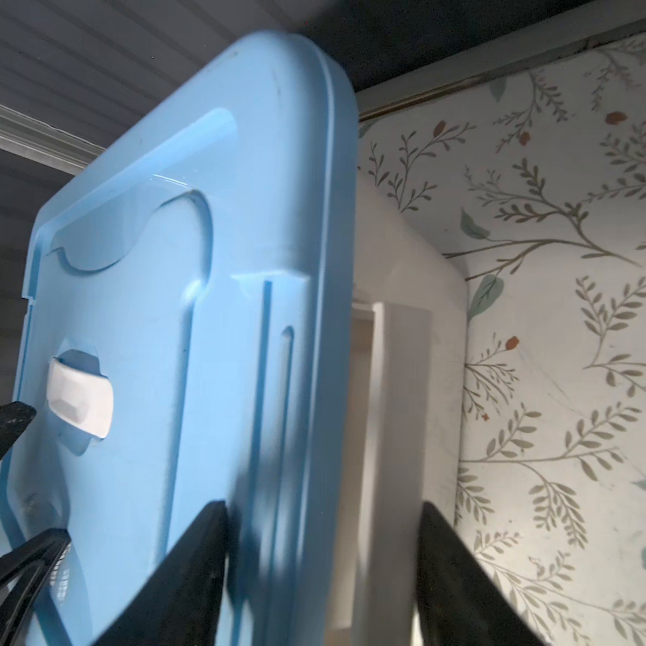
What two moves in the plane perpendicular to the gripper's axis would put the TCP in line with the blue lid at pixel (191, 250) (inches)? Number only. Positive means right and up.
(-1.7, 2.0)
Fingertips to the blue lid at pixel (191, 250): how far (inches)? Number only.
3.5
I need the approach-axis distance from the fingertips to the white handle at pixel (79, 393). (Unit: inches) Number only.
3.2
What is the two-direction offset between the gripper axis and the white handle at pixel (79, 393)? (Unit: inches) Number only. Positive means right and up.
(-4.6, -1.0)
